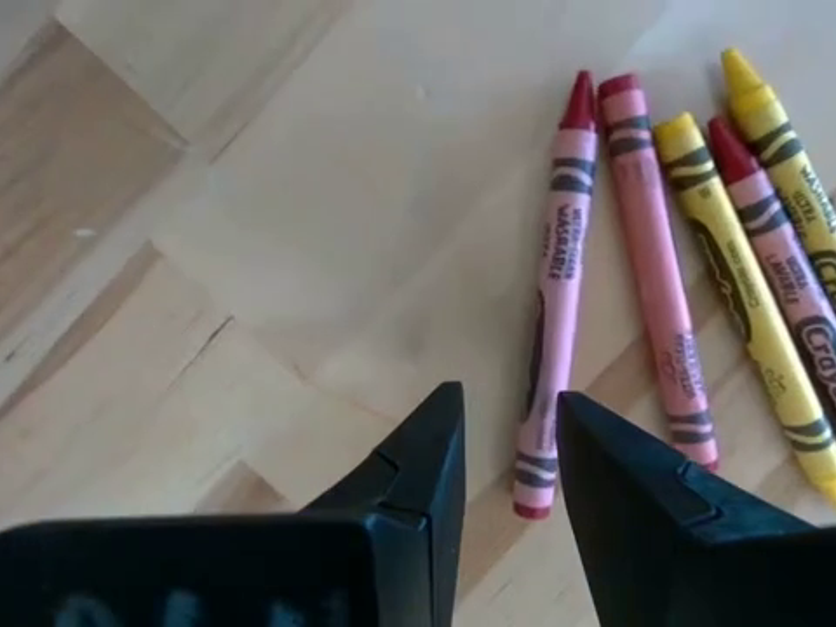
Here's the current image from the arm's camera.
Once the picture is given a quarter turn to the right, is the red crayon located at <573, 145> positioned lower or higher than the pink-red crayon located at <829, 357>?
higher
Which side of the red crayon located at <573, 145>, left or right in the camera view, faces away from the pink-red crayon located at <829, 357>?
left
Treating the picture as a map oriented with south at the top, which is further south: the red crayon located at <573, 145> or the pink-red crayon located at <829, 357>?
the red crayon
